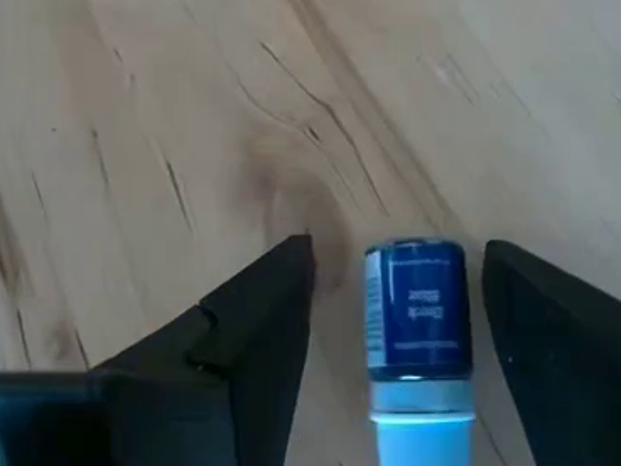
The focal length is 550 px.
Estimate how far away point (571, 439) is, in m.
0.074
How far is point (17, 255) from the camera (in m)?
0.102
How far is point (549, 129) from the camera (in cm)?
11.8
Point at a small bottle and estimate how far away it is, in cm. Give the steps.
Location: (427, 395)
Opposite edges: (366, 359), (469, 352)
Apparent size = √((469 - 366)² + (359 - 352)²) = 103 px
True size ≈ 1.7 cm
Depth = focal length · true size / apparent size = 550 · 1.7 / 103 = 9.1 cm
